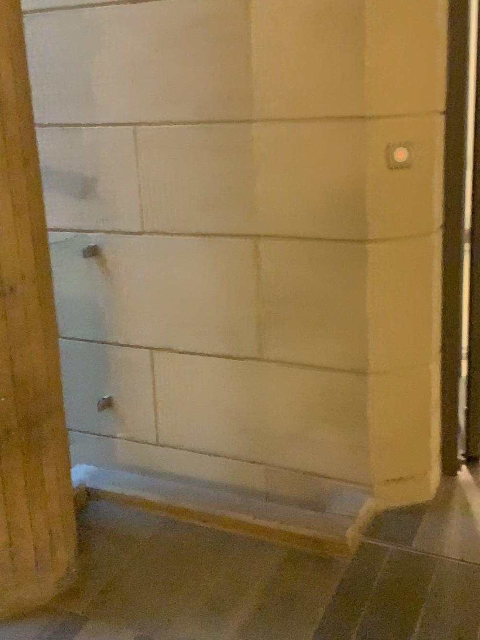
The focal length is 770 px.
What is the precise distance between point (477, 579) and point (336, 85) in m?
1.50

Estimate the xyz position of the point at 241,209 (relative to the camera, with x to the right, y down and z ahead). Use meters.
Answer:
(0.01, -0.37, 2.54)

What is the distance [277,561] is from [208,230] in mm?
1078

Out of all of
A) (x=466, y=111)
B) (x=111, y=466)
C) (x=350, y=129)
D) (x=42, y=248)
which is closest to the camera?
(x=42, y=248)

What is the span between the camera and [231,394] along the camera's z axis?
2.78 meters

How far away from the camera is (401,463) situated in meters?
2.68

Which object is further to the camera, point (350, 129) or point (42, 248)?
point (350, 129)

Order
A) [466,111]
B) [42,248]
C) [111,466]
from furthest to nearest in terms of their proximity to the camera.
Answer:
1. [111,466]
2. [466,111]
3. [42,248]

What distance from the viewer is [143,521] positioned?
2640 mm

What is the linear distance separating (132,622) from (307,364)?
3.12 ft

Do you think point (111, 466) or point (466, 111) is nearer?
point (466, 111)

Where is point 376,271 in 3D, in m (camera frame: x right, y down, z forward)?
(0.43, -0.16, 2.44)

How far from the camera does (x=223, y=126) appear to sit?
2.47m

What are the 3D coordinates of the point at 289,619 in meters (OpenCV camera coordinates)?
(0.13, 0.81, 2.17)

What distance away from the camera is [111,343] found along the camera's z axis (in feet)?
9.62

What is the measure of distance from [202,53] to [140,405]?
4.35 ft

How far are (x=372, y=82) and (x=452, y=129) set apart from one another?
1.23ft

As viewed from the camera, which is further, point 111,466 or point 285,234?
point 111,466

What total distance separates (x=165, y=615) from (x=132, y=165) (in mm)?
1441

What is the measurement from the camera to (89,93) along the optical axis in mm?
2647

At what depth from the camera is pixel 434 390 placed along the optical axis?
2.67 meters

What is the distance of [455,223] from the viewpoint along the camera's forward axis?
2582mm

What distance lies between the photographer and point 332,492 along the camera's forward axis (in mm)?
2668
